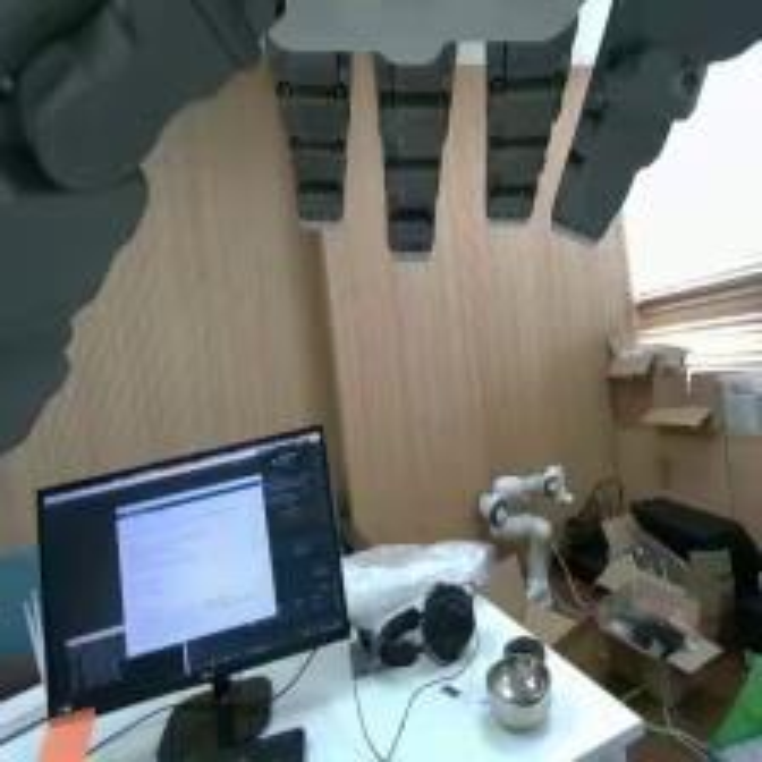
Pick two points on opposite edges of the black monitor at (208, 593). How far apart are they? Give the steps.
True size ~ 55.1 cm
Edge pixels: (42, 611), (343, 579)
Size in pixels = sqrt((343 - 42)**2 + (611 - 579)**2) = 303 px
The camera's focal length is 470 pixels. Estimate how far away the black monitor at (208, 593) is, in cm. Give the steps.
Depth = focal length * true size / size in pixels = 470 * 55.1 / 303 = 85.5 cm
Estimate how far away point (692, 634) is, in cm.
189.7
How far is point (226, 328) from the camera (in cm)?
255.8
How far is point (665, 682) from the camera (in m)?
1.85
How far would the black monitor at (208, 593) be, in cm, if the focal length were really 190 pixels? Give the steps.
Depth = focal length * true size / size in pixels = 190 * 55.1 / 303 = 34.6 cm
